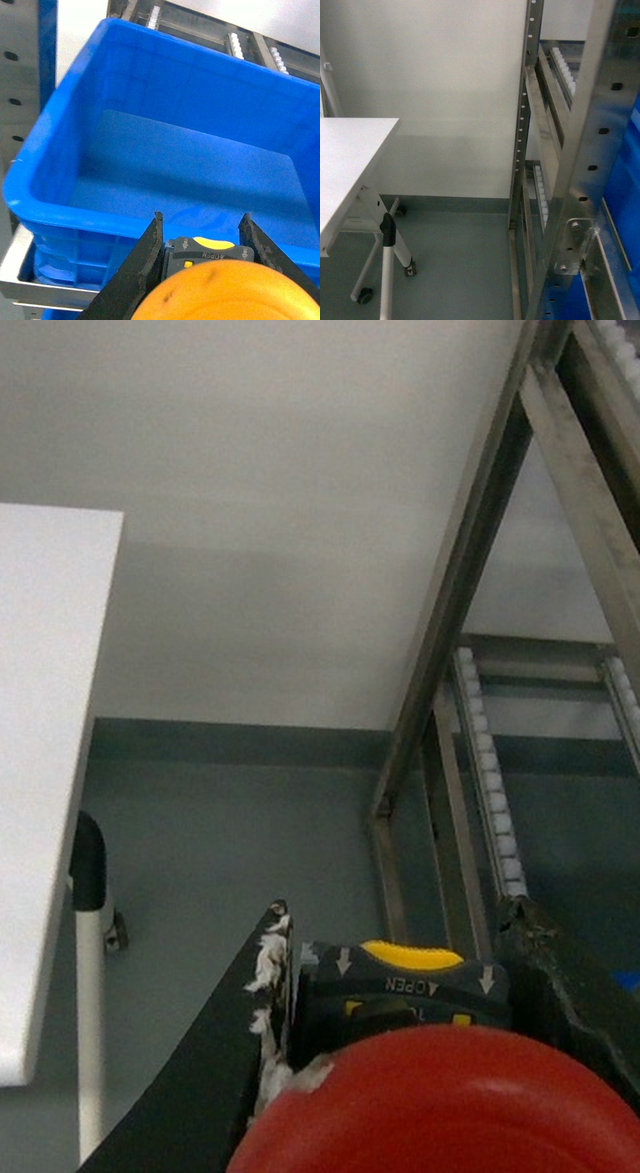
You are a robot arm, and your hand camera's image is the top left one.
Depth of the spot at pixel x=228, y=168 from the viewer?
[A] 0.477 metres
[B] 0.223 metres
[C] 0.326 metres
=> A
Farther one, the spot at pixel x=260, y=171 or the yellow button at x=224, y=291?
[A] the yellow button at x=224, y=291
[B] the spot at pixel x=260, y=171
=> B
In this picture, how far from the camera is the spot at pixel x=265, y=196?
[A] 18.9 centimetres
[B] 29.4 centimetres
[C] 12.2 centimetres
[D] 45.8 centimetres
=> D
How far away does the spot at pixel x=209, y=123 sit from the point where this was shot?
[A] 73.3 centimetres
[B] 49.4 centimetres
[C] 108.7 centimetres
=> B
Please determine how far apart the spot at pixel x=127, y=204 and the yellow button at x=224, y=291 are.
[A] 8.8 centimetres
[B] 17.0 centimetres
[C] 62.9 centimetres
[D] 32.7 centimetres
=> D
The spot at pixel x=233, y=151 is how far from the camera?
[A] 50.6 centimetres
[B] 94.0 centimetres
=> A
